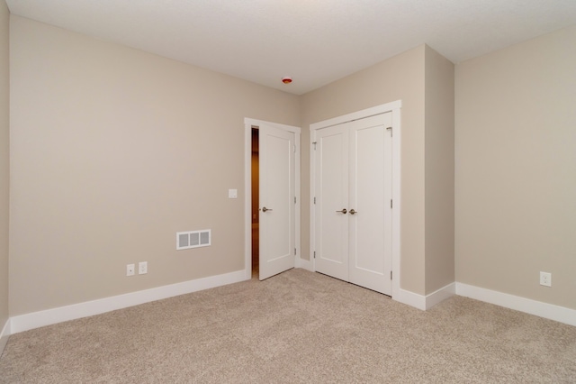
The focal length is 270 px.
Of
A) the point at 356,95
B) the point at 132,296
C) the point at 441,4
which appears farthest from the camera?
the point at 356,95

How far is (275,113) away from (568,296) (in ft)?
12.5

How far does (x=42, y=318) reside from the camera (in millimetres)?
2393

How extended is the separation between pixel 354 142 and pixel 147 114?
2463mm

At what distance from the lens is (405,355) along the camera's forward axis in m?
1.98

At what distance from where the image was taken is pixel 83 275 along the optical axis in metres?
2.59

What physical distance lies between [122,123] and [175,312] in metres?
2.01

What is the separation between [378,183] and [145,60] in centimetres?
297

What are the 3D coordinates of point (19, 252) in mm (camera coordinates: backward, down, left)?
(-2316, 524, 2319)

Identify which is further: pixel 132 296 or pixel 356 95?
pixel 356 95

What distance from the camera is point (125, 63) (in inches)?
111

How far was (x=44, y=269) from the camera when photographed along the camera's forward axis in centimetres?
242

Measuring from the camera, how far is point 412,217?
2877 mm

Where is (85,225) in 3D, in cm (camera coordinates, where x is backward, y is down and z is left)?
(-260, 33, 195)

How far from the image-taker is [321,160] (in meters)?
3.94

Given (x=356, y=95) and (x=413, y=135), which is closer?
(x=413, y=135)

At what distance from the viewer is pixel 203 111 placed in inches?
131

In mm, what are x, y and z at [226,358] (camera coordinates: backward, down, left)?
(-1951, 1208, 448)

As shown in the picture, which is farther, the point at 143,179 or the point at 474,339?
the point at 143,179

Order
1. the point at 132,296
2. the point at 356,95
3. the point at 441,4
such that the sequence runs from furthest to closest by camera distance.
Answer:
the point at 356,95 > the point at 132,296 > the point at 441,4

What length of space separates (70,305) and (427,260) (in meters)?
3.54

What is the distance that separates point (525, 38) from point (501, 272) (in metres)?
2.39

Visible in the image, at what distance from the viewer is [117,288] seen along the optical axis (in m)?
2.76
